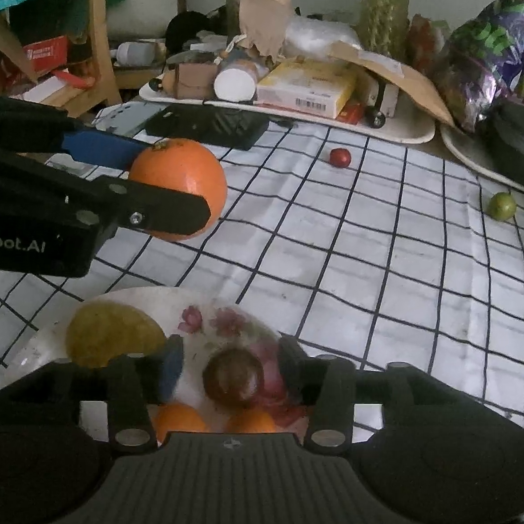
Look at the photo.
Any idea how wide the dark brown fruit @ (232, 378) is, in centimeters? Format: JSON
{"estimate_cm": 3.0}
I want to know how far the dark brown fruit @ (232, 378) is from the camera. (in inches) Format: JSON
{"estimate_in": 6.5}
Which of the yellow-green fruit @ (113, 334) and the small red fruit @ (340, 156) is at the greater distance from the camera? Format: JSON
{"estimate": "small red fruit"}
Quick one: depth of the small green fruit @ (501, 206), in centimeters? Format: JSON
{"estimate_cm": 23.9}
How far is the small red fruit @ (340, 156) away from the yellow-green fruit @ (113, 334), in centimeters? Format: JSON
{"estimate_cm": 26.4}
